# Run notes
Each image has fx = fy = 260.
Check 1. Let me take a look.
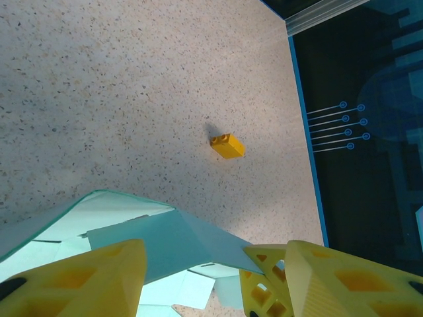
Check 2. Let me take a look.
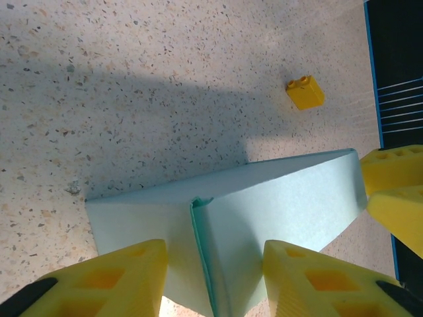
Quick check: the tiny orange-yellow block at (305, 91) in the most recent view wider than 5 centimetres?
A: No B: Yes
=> A: No
